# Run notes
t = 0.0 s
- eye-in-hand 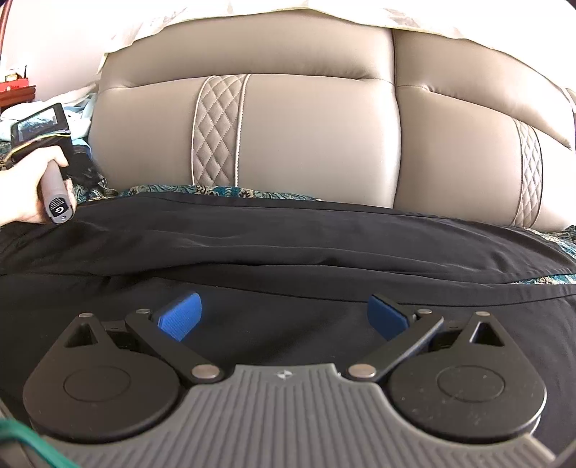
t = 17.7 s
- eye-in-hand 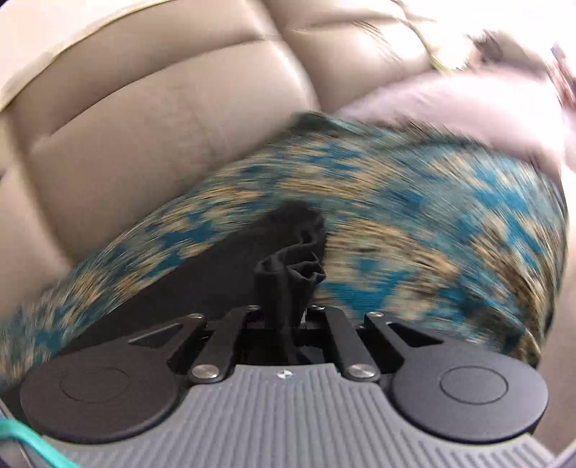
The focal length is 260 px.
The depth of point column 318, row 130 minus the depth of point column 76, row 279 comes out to 0.17 m.
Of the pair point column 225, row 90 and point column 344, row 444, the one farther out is point column 225, row 90.
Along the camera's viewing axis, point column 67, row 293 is 0.26 m out.
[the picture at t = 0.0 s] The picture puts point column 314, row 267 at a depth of 0.20 m.
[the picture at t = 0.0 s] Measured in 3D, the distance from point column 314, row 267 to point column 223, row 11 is 0.54 m.
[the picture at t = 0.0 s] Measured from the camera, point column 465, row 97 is 0.42 m away.
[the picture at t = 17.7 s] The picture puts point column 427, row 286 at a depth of 0.16 m.
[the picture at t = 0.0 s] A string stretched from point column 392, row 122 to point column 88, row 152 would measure 0.63 m.
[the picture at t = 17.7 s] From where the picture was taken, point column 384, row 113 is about 0.51 m away.
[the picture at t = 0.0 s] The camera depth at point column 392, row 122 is 0.44 m.
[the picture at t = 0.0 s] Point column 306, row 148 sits 0.44 m from the camera.
